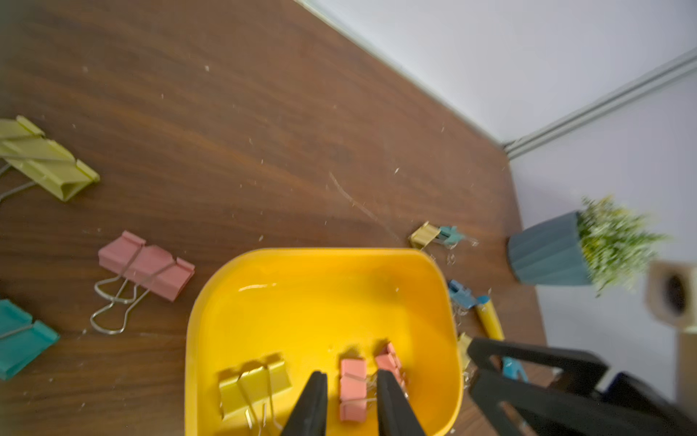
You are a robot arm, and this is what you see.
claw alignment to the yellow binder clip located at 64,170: Left: 192 mm, up: 50 mm
